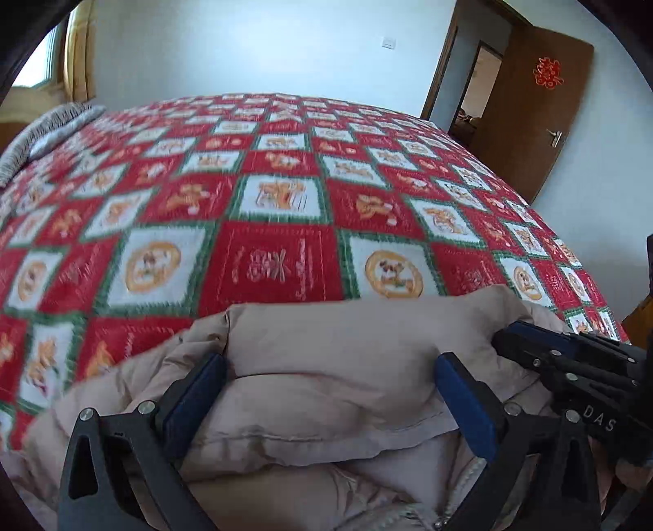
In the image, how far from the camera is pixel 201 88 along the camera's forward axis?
1.20 metres

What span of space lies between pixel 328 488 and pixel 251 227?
0.19 m

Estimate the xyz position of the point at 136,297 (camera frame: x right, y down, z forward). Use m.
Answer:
(-0.137, 0.012, 0.140)

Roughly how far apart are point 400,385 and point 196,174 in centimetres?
29.9

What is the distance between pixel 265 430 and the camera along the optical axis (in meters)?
0.08

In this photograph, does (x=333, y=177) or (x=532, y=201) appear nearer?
(x=333, y=177)

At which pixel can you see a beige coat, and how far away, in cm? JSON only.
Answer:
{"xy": [326, 347], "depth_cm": 10.7}

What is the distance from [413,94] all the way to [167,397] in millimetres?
2203

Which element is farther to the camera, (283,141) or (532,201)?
(532,201)

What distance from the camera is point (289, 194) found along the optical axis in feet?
0.79

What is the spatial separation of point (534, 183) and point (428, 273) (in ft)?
6.83

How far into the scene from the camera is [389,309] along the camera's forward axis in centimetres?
13.1

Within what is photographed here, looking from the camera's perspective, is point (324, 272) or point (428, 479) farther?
point (324, 272)

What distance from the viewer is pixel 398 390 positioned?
98 millimetres

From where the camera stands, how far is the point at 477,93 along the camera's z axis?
2.52m

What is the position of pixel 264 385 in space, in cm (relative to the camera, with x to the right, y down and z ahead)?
(-2.6, 4.2, 9.2)

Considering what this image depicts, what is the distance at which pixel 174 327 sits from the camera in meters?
0.13

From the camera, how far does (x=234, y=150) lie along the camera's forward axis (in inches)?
12.27
